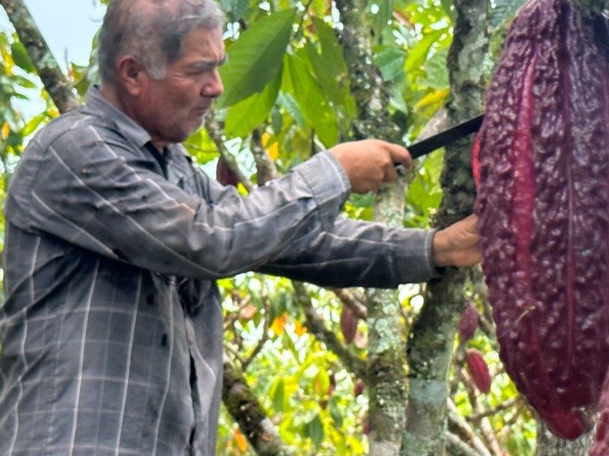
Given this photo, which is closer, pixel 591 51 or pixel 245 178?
pixel 591 51

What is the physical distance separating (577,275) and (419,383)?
853 millimetres

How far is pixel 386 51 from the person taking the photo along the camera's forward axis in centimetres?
347

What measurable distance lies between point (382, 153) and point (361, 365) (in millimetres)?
1002

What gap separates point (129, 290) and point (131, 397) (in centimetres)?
19

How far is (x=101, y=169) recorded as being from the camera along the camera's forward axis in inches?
76.6

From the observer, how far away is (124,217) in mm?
1922

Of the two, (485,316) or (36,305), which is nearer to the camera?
(36,305)

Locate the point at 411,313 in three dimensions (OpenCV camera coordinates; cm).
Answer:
(48, 39, 522)

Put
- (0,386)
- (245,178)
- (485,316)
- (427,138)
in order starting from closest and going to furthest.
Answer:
1. (427,138)
2. (0,386)
3. (245,178)
4. (485,316)

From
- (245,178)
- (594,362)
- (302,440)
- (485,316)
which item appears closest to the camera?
(594,362)

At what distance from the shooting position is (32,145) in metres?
2.09

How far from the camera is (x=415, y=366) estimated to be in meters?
2.00

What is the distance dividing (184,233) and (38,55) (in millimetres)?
903

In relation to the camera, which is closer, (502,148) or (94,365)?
(502,148)

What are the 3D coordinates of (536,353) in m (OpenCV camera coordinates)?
(0.24, 0.13, 1.18)

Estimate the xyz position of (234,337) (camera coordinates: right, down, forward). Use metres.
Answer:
(-0.32, 0.51, 5.46)

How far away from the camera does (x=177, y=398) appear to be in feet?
7.13

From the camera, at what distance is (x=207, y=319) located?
2.39 meters

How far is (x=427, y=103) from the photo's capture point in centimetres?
328

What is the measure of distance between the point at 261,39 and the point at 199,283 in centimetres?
50

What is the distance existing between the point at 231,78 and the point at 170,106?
250 millimetres

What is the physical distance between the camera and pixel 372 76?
2364 millimetres
